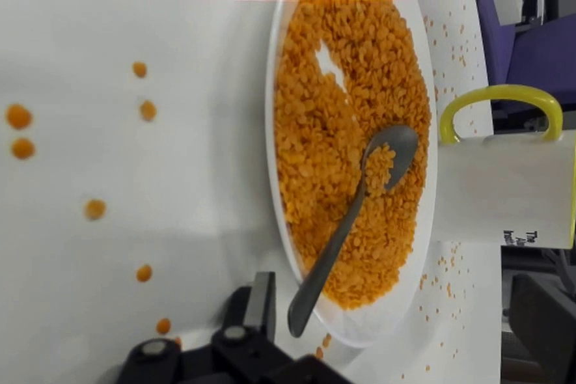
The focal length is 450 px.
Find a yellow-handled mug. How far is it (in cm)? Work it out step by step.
Location: (508, 173)
Endpoints: (502, 244), (513, 84)
Apparent size = √((513 - 502)² + (244 - 84)²) = 160 px
Real size ≈ 10.5 cm
Distance = focal length × real size / apparent size = 450 × 10.5 / 160 = 29.5 cm
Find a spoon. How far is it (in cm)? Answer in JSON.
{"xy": [398, 135], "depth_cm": 22.3}
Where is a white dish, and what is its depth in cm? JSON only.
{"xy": [358, 326], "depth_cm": 20.2}
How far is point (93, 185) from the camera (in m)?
0.103
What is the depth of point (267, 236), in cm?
16.1
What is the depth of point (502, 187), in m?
0.291
